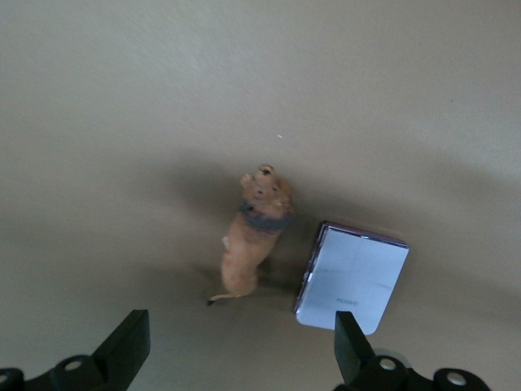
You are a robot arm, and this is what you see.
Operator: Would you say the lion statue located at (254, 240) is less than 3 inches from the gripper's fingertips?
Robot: yes
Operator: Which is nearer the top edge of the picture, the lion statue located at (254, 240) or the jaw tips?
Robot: the lion statue located at (254, 240)
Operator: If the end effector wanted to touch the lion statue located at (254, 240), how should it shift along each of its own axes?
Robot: right by 0.2 inches, up by 1.3 inches, forward by 1.4 inches
